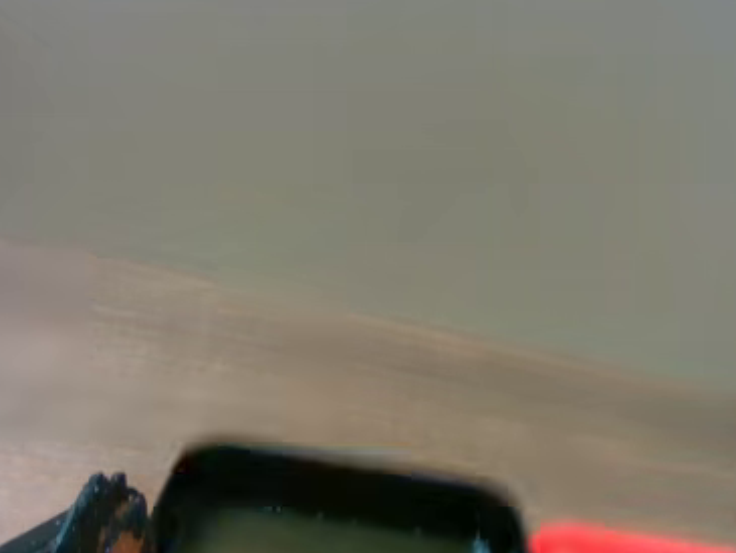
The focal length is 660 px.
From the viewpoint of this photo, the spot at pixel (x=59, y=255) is 25 inches away.
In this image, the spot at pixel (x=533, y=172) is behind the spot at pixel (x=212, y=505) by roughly 8 inches.
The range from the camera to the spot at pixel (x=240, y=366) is 20 inches.
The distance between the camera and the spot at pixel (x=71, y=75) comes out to 23 inches.
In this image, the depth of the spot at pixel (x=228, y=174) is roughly 24 inches.
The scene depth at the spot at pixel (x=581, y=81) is 22 inches.
